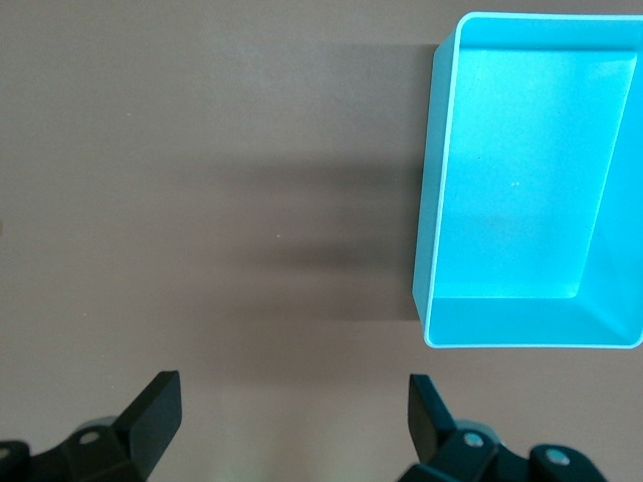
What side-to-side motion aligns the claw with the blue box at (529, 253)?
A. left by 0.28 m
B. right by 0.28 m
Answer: B. right by 0.28 m
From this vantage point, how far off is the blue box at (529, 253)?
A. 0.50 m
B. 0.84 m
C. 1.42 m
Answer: A. 0.50 m
